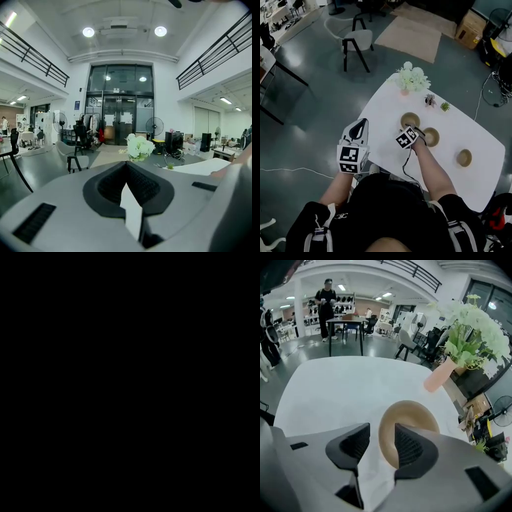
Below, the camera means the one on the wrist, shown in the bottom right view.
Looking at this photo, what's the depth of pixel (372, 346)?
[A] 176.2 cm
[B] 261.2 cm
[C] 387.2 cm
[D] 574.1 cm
[B] 261.2 cm

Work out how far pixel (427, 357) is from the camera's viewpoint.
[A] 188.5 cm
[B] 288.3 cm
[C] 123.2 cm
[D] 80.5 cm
[B] 288.3 cm

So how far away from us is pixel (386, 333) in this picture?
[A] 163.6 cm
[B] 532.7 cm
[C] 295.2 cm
[B] 532.7 cm

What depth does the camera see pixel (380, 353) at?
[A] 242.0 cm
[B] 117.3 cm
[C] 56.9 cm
[A] 242.0 cm

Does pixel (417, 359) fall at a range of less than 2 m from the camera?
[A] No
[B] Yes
[B] Yes

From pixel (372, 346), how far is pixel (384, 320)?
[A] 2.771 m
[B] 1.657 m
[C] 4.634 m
[C] 4.634 m

